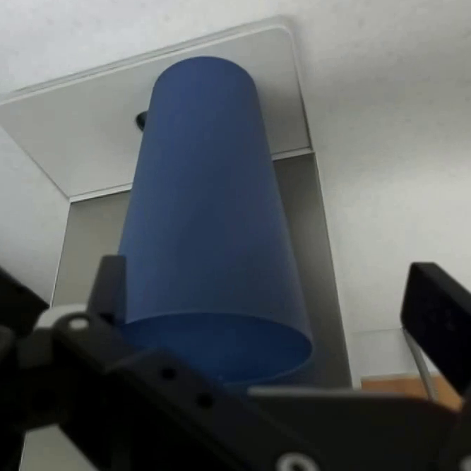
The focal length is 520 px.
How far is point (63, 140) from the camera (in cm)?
33.1
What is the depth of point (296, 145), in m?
0.324
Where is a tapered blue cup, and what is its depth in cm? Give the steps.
Pixel: (210, 202)
Endpoints: (119, 244), (283, 208)
Size in the image = sqrt((283 - 119)^2 + (244 - 208)^2) = 168 px
Real size: about 7.4 cm
Depth = focal length * real size / size in the image = 520 * 7.4 / 168 = 22.9 cm
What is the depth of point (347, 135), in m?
0.345
